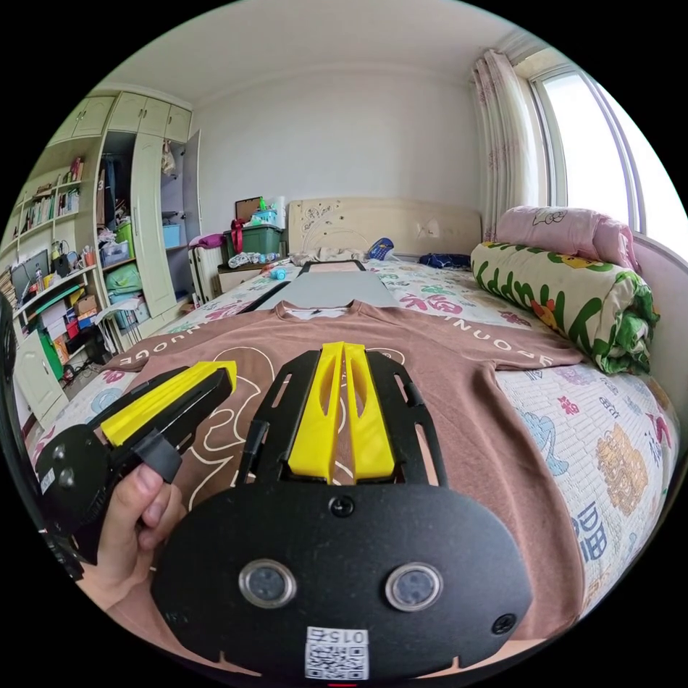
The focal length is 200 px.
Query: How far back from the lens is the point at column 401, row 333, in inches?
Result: 19.5 inches
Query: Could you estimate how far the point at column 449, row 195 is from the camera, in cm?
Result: 195.3 centimeters
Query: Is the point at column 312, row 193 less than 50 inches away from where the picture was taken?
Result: no
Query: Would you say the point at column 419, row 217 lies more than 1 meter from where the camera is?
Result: yes
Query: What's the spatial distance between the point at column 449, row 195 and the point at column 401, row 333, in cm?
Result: 262.8 centimeters
